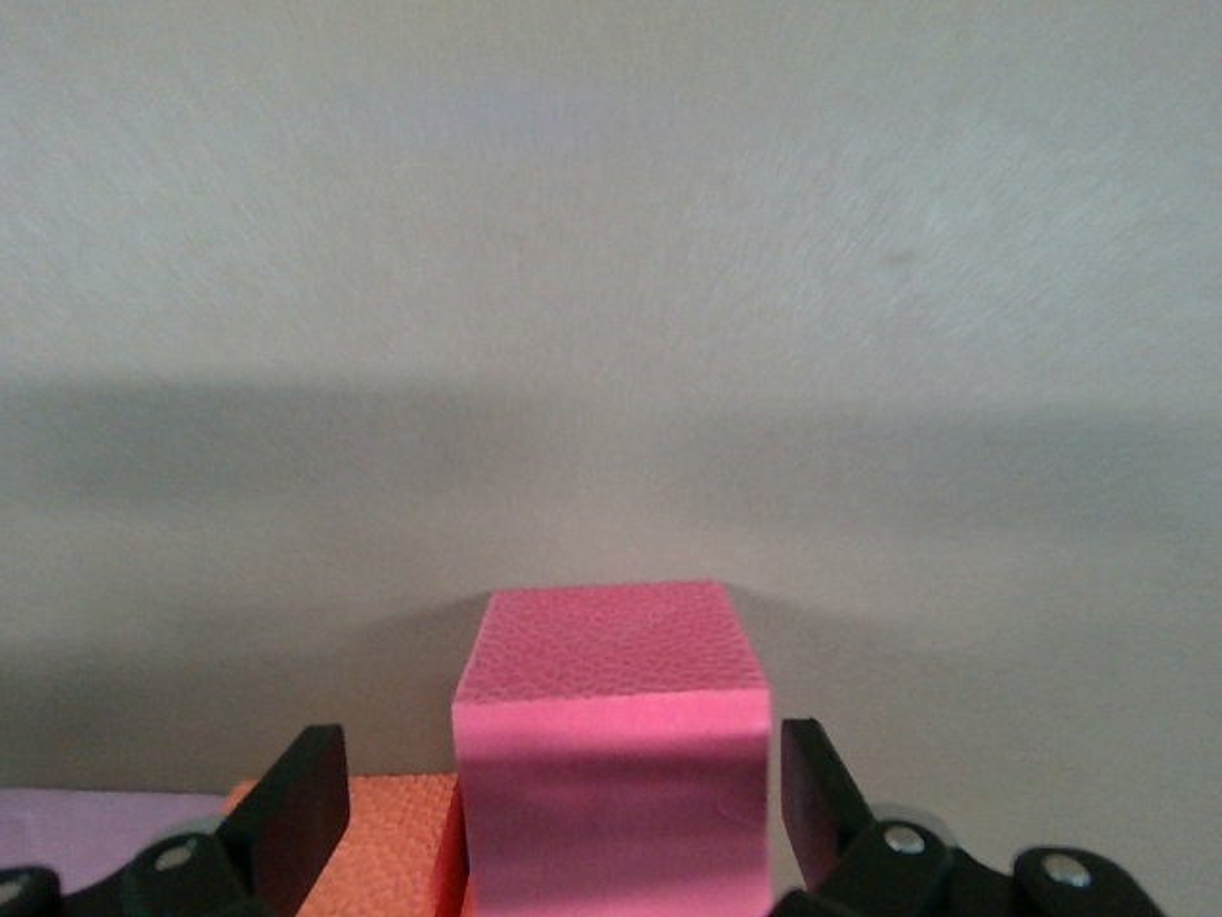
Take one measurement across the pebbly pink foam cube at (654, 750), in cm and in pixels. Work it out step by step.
Real size ≈ 5.6 cm
Edges: (457, 752), (766, 749)
Size in the image = √((766 - 457)² + (752 - 749)²) = 309 px
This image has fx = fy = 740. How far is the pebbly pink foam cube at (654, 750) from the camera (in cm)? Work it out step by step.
Distance from the camera = focal length · real size / size in the image = 740 · 5.6 / 309 = 13.4 cm
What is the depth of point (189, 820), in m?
0.197
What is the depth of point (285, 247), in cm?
17.7
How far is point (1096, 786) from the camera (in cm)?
21.0
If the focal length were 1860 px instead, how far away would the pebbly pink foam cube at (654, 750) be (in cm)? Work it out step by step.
Distance from the camera = focal length · real size / size in the image = 1860 · 5.6 / 309 = 33.7 cm
